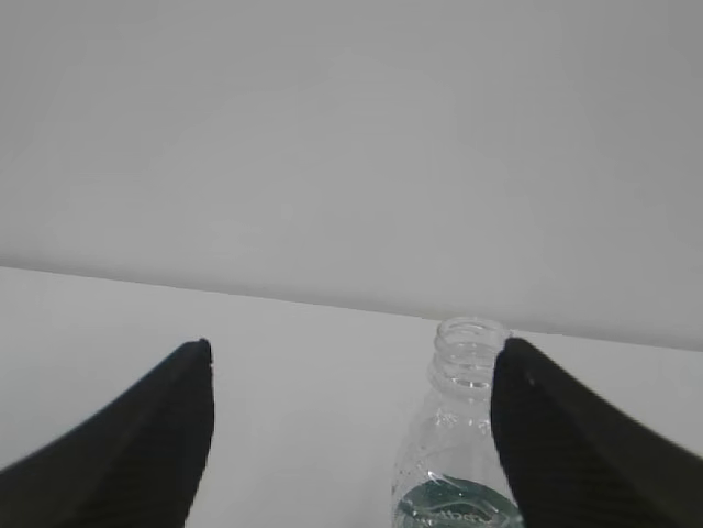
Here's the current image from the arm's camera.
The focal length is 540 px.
Tell me the distance between the camera and the spot at pixel (637, 249). [cm]
48.9 cm
Looking at this photo, what's the depth of the spot at pixel (73, 303) (cm)?
59.9 cm
Please tell me the depth of the spot at pixel (583, 101) as seen from the camera. [cm]
44.3 cm
which is nearer, the spot at pixel (21, 109) or the spot at pixel (626, 370)
the spot at pixel (626, 370)
Between the spot at pixel (73, 303) and the spot at pixel (583, 101), how far is it (cm)?
55.1 cm
